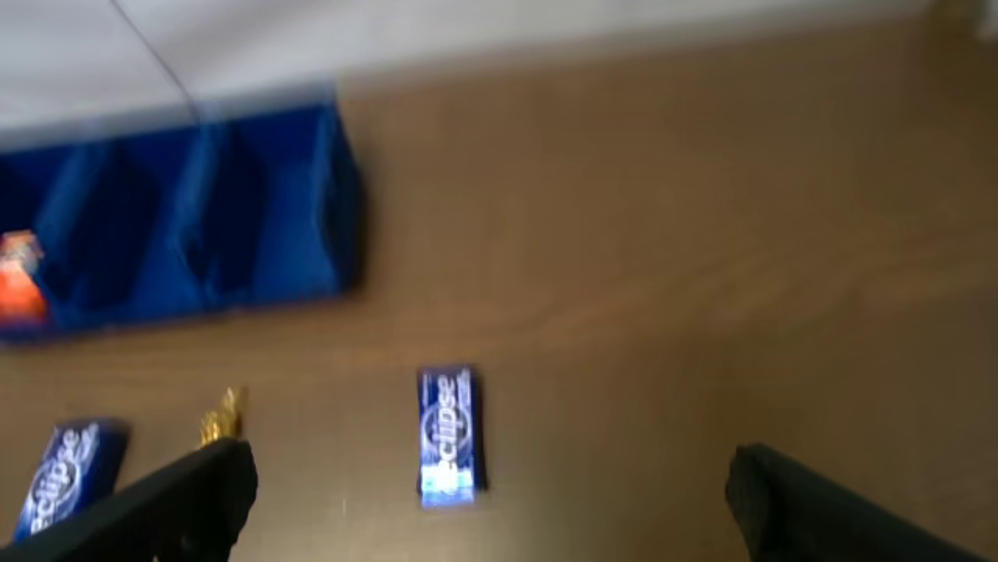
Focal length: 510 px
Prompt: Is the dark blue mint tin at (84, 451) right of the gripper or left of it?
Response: Left

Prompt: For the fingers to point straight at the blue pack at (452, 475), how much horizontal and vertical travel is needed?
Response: Left: 2.8 centimeters and down: 16.3 centimeters

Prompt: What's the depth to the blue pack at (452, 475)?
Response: 29.5 centimeters

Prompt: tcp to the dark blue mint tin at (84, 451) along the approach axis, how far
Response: 15.2 centimeters

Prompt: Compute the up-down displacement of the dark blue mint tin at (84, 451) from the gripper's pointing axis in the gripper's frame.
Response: Down: 16.8 centimeters

